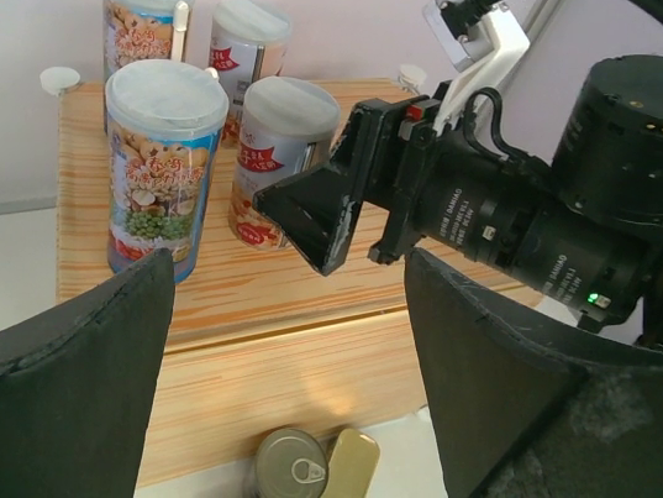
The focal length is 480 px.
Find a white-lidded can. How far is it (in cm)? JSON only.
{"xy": [251, 31], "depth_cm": 38.4}
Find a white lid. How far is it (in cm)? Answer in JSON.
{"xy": [298, 109], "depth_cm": 32.1}
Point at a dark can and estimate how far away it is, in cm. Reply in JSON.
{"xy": [289, 466], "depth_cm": 47.2}
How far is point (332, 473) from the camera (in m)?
0.524
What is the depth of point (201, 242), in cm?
37.9
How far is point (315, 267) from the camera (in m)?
0.278
